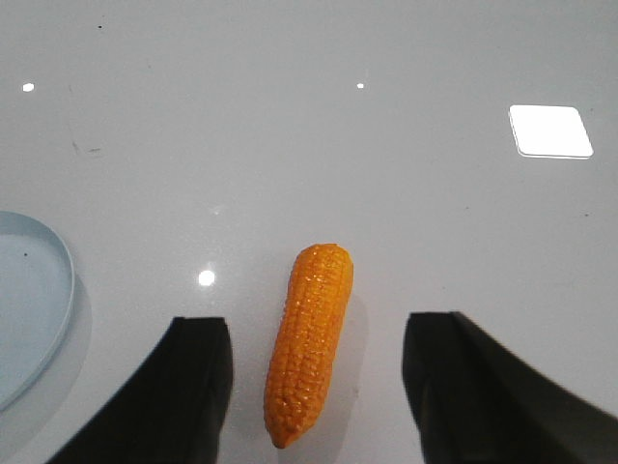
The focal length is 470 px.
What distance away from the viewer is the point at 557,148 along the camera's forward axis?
0.461m

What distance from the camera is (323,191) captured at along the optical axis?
42.9cm

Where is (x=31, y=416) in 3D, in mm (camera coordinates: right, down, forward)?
(-179, 127, 312)

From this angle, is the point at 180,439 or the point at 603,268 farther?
the point at 603,268

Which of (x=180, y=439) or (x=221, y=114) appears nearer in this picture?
(x=180, y=439)

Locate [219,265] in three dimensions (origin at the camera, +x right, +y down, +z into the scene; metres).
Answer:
(-0.069, 0.036, 0.382)

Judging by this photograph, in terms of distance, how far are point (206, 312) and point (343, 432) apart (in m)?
0.129

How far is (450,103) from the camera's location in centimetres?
50.3

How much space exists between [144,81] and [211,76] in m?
0.075

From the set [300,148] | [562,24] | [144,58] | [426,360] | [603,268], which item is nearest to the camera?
[426,360]

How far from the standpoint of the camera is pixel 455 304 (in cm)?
35.9

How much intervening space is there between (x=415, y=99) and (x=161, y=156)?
0.883 ft

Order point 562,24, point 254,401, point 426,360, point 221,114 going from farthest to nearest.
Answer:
point 562,24 → point 221,114 → point 254,401 → point 426,360

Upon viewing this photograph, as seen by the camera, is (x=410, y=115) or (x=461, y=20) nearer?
(x=410, y=115)

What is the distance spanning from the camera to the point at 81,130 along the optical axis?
482 mm

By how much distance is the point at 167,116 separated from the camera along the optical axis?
1.625ft

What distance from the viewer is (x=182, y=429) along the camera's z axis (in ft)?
0.254

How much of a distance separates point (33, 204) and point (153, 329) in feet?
0.577

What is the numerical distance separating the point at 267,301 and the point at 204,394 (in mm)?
277

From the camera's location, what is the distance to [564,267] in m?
0.378

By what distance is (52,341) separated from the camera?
1.094ft

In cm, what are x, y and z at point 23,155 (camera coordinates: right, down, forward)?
(-27.2, -6.3, 46.2)

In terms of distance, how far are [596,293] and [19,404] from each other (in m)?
0.417
